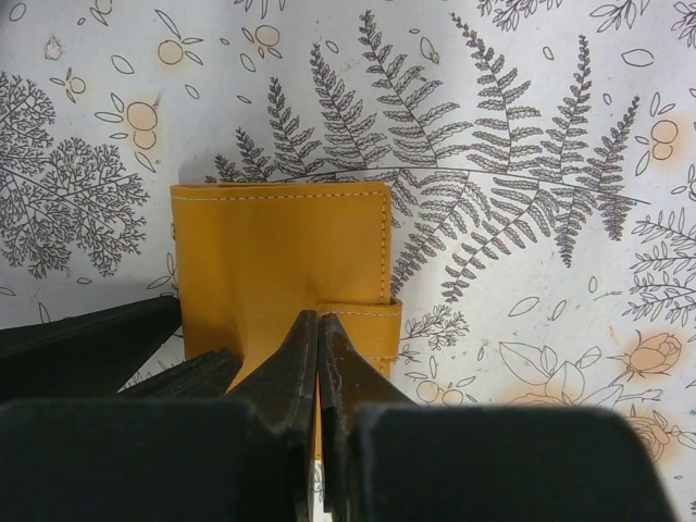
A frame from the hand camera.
Prompt: What's the range from the camera to the point at (655, 442)?
Response: 19.6 centimetres

Prompt: What's the spatial distance between the point at (294, 349) and the snap strap at (368, 326)?
Response: 5.7 centimetres

Prompt: closest to cam between the point at (573, 98) and the point at (294, 349)?
Response: the point at (294, 349)

Prompt: Depth estimate for the snap strap at (368, 326), please.
Response: 16.1 centimetres

Prompt: What's the distance to the point at (530, 115) from the camera position?
Response: 16.4 centimetres

Prompt: Judging from the image, how far is the point at (655, 442) from the point at (71, 475)?
Response: 22.7 centimetres

Prompt: the point at (71, 475) or the point at (114, 282) nearer to camera
Response: the point at (71, 475)

Prompt: Camera distance of the point at (171, 76)?
Response: 15.9 centimetres

